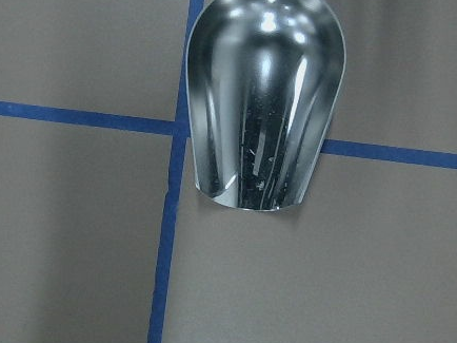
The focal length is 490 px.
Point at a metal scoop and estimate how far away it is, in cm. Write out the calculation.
Pixel: (266, 113)
Edges: (186, 56), (345, 56)
Apparent size = 345 − 186 = 159 px
Real size ≈ 9.8 cm
Distance from the camera = focal length × real size / apparent size = 490 × 9.8 / 159 = 30.2 cm
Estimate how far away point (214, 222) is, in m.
0.34
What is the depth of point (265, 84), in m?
0.30
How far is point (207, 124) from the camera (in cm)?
31.4
